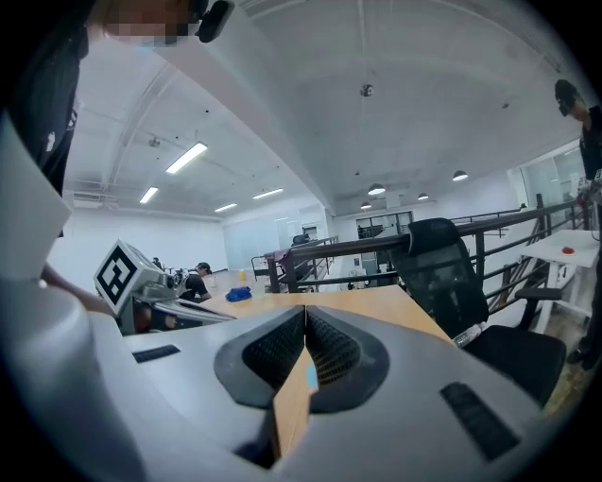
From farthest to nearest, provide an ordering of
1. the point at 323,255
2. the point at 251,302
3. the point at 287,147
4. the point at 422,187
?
the point at 422,187 > the point at 287,147 > the point at 323,255 > the point at 251,302

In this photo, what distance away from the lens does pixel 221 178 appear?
431.3 centimetres

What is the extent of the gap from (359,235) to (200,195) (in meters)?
7.082

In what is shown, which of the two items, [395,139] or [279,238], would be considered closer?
[395,139]

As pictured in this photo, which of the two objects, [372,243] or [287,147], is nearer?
[372,243]

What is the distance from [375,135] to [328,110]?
1.542 m

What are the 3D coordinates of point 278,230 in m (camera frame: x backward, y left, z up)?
(-5.718, 0.919, 0.440)

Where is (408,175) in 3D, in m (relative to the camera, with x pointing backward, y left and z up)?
(-4.906, -4.689, 2.823)

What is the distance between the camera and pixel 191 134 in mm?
2165

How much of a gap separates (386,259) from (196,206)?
9.710m

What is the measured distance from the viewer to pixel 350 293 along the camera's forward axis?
2.403 feet

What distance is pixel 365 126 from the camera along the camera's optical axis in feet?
8.276

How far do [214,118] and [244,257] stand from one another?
16.954ft

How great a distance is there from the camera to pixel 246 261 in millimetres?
6046

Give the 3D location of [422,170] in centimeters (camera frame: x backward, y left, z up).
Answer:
(-438.0, -507.3, 288.5)

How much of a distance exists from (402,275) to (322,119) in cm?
321.7

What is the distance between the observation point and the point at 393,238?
76.9 centimetres

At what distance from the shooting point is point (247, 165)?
13.070ft

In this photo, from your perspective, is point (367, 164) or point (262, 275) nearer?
point (262, 275)

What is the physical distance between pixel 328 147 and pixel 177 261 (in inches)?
255.11

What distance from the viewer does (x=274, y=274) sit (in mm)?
1058

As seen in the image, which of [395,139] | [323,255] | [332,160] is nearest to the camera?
[323,255]

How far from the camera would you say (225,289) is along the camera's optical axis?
357.7 centimetres
